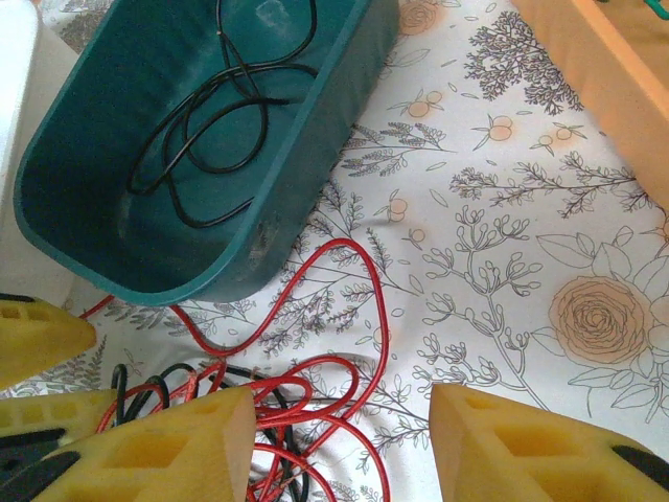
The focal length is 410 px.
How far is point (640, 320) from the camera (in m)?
0.17
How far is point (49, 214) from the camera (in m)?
0.23
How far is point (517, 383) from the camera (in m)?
0.18
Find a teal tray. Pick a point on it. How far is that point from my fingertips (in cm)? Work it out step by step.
Where the fingertips would meet: pixel (342, 406), depth ~ 9.3 cm
Teal tray: pixel (325, 156), depth ~ 21.7 cm
Forward = object depth - fingertip depth = 21.7 - 9.3 = 12.4 cm
Right of the fingertips ~ -0.8 cm
Down from the fingertips ~ -8.6 cm
Straight-line distance = sqrt(forward**2 + right**2 + down**2) = sqrt(12.4**2 + (-0.8)**2 + (-8.6)**2) = 15.1 cm
